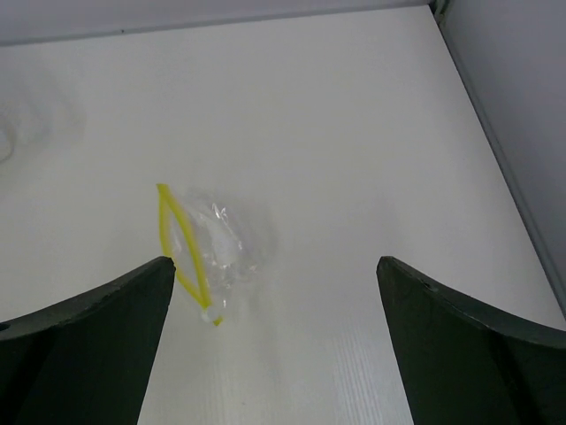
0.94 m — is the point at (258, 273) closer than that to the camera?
yes
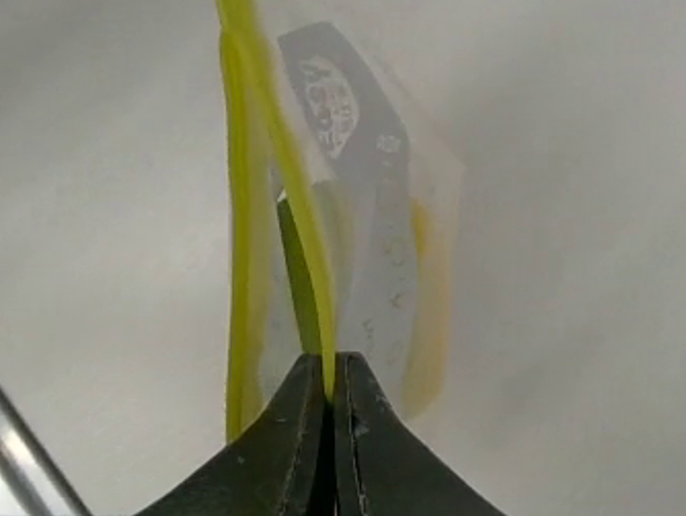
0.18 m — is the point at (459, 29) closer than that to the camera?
no
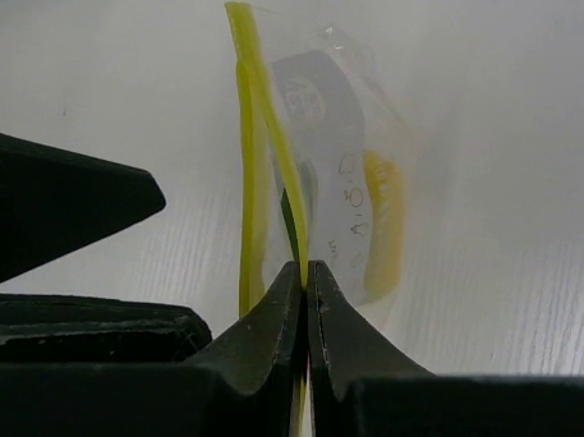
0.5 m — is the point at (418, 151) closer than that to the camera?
yes
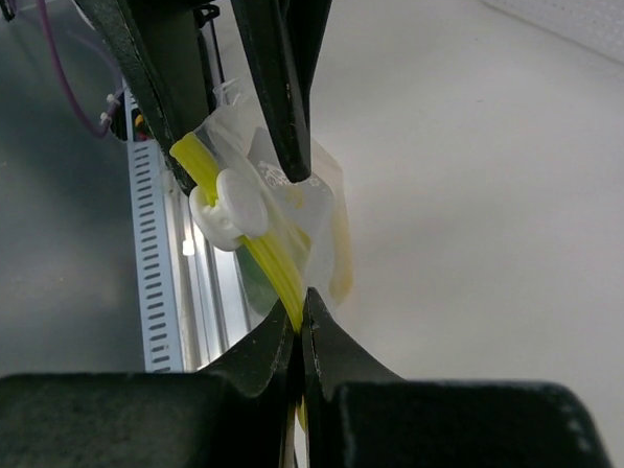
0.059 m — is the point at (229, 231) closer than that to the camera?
no
